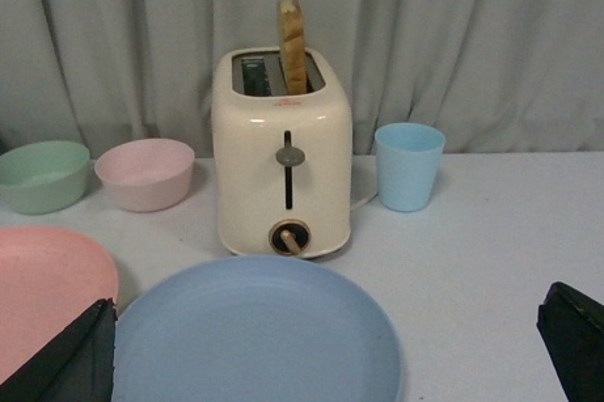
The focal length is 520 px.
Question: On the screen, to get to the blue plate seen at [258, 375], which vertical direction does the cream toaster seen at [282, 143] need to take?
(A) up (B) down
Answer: B

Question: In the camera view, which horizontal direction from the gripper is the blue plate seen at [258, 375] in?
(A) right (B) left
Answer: B

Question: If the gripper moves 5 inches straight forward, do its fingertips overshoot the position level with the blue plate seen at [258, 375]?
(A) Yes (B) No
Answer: B

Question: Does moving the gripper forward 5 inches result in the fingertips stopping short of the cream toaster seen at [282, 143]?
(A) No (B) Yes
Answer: B

